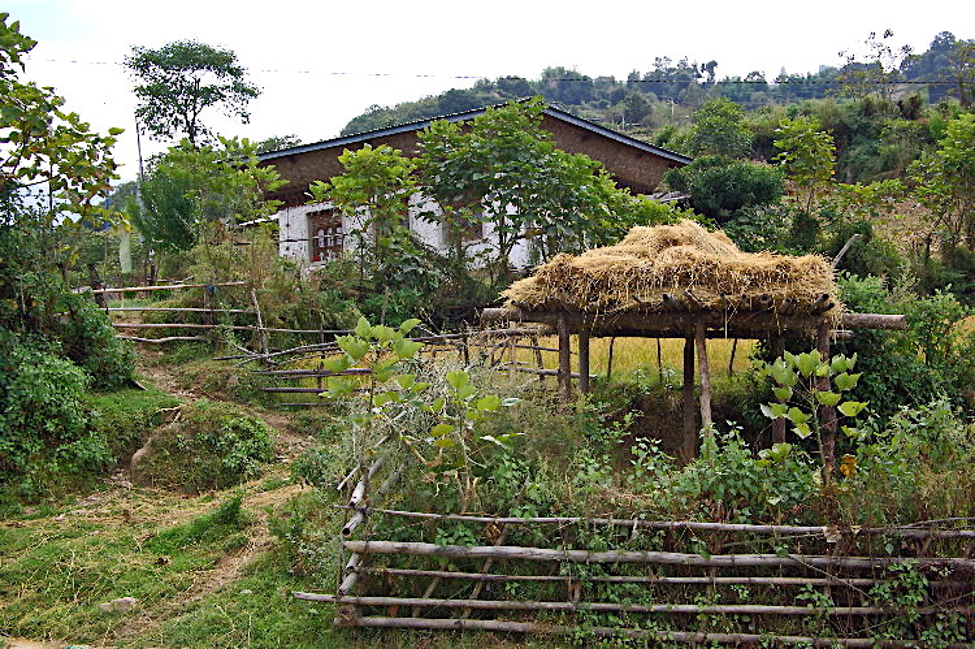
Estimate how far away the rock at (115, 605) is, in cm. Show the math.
Opposite edges: (98, 608), (137, 602)
Physical span ≈ 24.5 cm
Apparent span = √((137 − 98)² + (608 − 602)²) = 39 px
Focal length ≈ 770 px
Distance from the camera = focal length × physical span / apparent span = 770 × 24.5 / 39 = 483.7 cm
